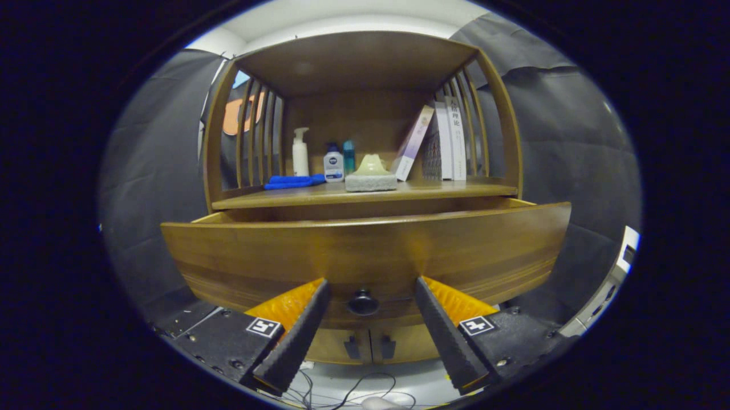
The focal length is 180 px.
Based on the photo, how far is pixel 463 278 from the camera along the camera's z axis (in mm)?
152

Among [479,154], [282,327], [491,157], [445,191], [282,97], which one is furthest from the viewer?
[491,157]

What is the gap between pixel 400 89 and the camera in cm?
50.4

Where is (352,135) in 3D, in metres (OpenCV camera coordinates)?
(-0.058, -0.265, 0.550)

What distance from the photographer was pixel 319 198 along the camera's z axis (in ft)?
0.80

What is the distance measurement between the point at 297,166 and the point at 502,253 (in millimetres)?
524

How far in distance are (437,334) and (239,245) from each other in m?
0.18

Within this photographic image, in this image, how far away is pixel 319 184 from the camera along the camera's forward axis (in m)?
0.49

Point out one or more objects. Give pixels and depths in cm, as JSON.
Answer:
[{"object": "drawer", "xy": [365, 251], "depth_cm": 13.9}]

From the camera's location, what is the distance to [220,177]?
25.2 cm

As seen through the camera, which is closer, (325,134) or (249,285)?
(249,285)

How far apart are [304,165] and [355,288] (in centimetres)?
45.3

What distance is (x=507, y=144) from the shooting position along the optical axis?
0.791 feet

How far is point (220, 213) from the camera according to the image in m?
0.23

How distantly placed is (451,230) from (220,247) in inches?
8.62

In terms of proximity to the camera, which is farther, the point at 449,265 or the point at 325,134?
the point at 325,134

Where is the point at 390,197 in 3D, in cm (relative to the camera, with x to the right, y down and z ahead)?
(2.7, -1.4, 23.7)

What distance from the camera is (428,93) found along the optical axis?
51.3 cm
